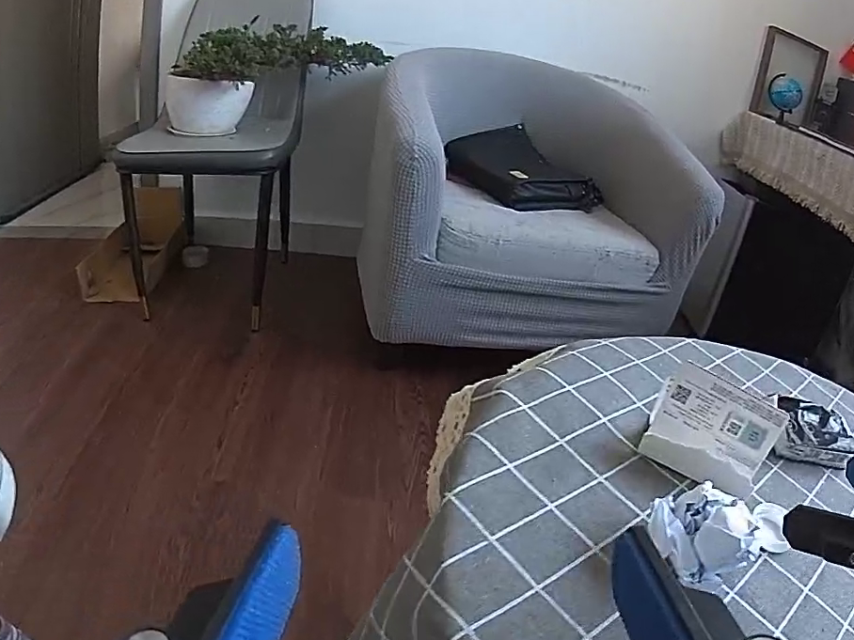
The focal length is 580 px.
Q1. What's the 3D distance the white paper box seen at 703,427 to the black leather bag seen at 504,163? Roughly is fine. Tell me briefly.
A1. Roughly 43 inches in a straight line.

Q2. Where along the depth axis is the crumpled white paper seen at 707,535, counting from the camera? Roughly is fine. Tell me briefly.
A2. 10 inches or so.

